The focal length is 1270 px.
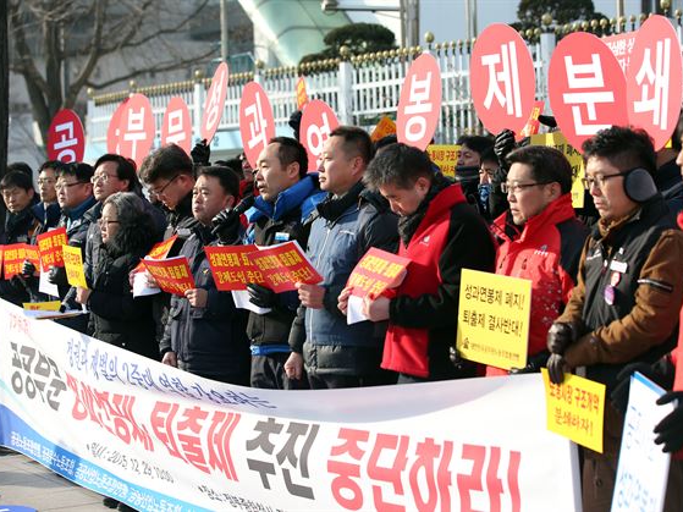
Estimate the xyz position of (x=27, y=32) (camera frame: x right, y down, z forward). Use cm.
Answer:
(-947, -675, 3859)

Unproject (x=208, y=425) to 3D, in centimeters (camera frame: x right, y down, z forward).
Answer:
(-66, 84, 629)

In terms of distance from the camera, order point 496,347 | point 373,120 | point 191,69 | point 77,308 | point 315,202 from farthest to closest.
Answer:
point 191,69, point 373,120, point 77,308, point 315,202, point 496,347

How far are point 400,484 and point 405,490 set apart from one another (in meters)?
0.04

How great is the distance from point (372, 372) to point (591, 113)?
1940mm

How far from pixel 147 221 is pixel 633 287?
400cm

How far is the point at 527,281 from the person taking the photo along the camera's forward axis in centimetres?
448

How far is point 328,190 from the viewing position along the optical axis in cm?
607

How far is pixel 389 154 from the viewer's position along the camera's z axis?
537 centimetres

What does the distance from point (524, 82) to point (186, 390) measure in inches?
104

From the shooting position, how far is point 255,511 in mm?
5947

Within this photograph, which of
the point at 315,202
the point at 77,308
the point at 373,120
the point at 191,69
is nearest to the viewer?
the point at 315,202

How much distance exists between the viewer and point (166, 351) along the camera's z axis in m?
7.04

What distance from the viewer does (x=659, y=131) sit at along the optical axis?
614cm

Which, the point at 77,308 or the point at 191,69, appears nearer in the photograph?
the point at 77,308

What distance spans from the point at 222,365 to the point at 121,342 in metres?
1.03

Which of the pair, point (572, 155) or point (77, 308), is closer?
point (572, 155)

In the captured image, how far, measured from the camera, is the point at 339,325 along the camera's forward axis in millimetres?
5680

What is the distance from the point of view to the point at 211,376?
6.73 metres

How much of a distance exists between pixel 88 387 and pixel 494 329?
11.1 ft

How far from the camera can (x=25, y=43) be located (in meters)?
31.9

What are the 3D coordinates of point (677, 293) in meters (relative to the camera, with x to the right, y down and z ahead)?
(1.08, 0.12, 4.09)

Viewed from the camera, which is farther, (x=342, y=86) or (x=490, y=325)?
(x=342, y=86)
